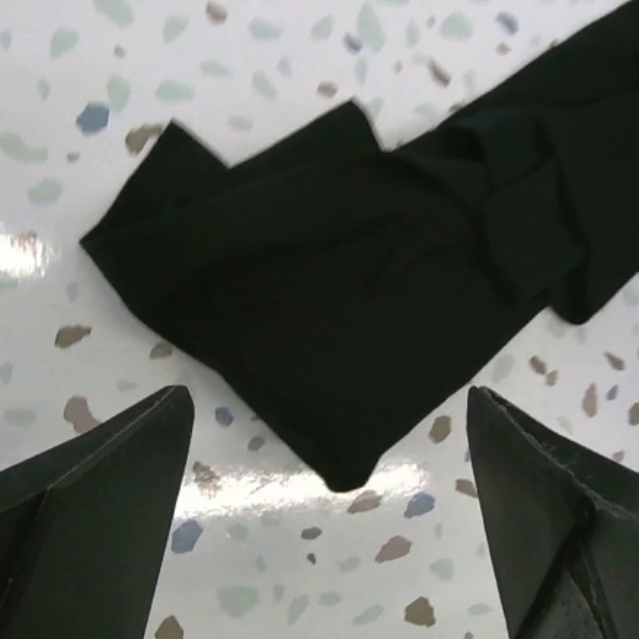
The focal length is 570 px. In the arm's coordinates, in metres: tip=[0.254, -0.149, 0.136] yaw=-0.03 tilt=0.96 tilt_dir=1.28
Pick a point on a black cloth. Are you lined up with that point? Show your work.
Black cloth: pixel (347, 278)
Going straight down, the gripper lands at: (250, 379)
Gap right in the image ≈ 0.042 m
Gap up in the image ≈ 0.045 m
Image right, in the arm's axes = (cos(yaw), sin(yaw)) = (cos(-0.03), sin(-0.03)) = (1.000, -0.030)
Image up, in the arm's axes = (-sin(yaw), cos(yaw)) = (0.030, 1.000)
Move = gap right × image right + gap up × image up = 0.042 × (1.000, -0.030) + 0.045 × (0.030, 1.000) = (0.043, 0.044) m
New position = tip + move = (0.254, -0.149) + (0.043, 0.044) = (0.297, -0.105) m
Distance to move = √(0.043² + 0.044²) = 0.062 m
Lined up (within 0.02 m)? 0.062 ≥ 0.02, so no
